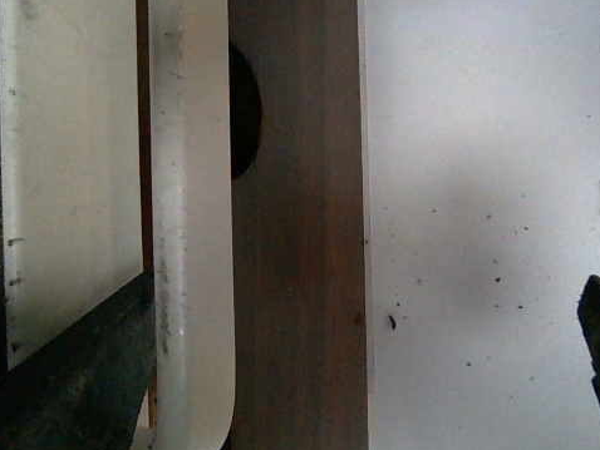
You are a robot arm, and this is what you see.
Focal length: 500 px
Does the camera see point (424, 380) from a shorter distance than the handle bar located at (186, 146)? Yes or no?
Answer:
No
distance from camera to point (583, 53) in metres?
Answer:
0.190
What's the length of the vector from the handle bar located at (186, 146) to point (21, 392) in metres?
Answer:
0.041
Please tell me the depth of point (141, 436) as seen from the camera. Give it in metres.
Answer:
0.088
